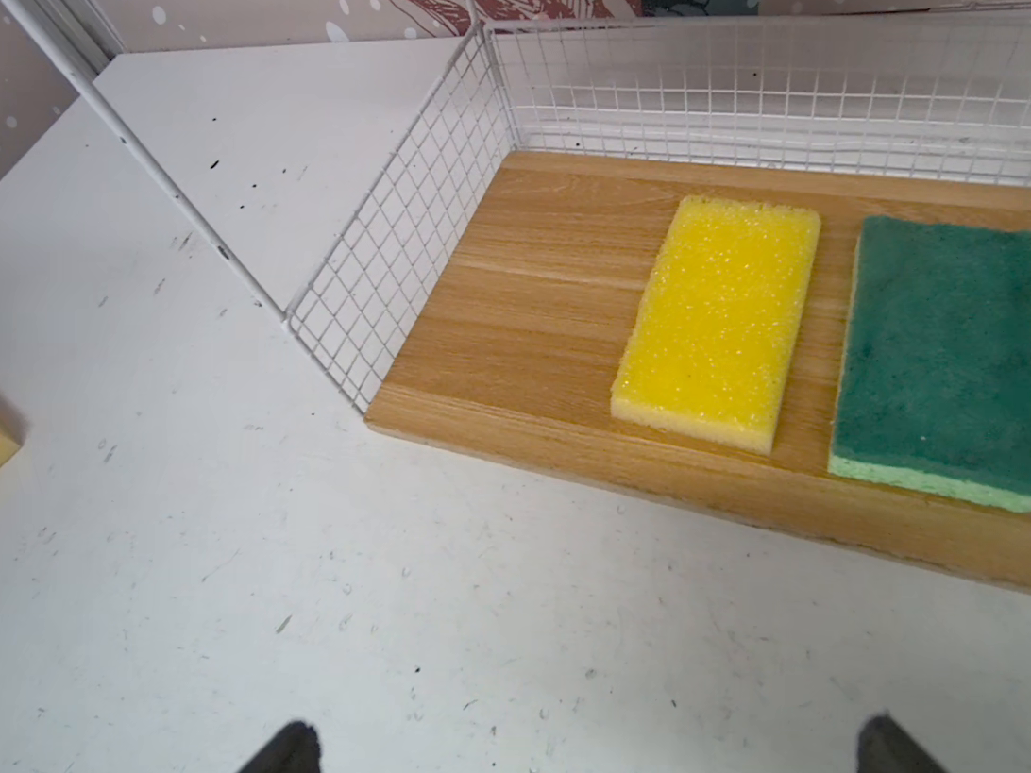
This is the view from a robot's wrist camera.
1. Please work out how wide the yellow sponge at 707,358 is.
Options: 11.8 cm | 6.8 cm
6.8 cm
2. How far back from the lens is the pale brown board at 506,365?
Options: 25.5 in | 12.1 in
12.1 in
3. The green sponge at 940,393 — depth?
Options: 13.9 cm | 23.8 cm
23.8 cm
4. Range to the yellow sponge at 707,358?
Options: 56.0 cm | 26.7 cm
26.7 cm
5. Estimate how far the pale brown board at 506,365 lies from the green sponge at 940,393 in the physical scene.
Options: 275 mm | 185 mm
185 mm
